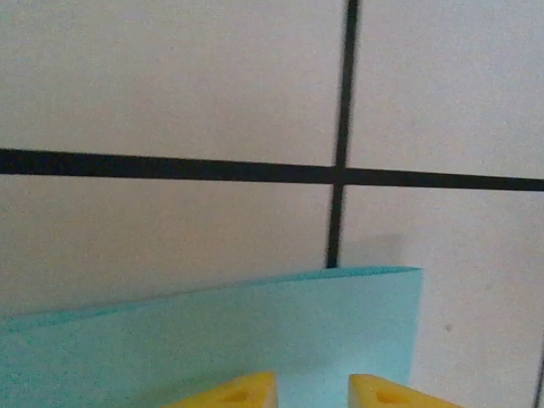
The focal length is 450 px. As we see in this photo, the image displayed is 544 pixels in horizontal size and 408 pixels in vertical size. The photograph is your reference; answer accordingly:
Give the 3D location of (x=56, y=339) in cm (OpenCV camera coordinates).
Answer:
(-3.8, 2.4, 8.0)

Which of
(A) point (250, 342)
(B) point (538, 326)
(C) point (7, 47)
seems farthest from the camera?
(B) point (538, 326)

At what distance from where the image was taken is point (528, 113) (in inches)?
5.17

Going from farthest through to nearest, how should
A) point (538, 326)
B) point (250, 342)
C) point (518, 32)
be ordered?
point (538, 326), point (518, 32), point (250, 342)

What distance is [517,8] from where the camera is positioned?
4.84 inches

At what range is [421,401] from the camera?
0.240 feet

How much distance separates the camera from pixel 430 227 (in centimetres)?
11.9

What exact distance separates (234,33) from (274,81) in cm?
1.2

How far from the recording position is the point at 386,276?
11.4 cm

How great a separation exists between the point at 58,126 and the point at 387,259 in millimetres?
79

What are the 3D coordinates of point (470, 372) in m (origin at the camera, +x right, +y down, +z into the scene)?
(0.064, 0.054, 0.136)

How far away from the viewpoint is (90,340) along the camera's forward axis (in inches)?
3.26

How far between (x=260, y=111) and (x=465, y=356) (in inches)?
3.93

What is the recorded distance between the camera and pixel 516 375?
14.8 centimetres

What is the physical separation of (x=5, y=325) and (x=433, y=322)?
0.104 m

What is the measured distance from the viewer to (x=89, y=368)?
0.083m

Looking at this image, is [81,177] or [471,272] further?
[471,272]

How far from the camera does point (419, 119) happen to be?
0.367 ft

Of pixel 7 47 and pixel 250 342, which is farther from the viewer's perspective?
pixel 250 342

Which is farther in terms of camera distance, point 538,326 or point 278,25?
point 538,326

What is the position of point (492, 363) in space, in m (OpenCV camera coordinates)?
(0.073, 0.053, 0.141)

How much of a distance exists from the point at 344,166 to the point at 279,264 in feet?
0.088

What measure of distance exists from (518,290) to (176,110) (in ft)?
0.404
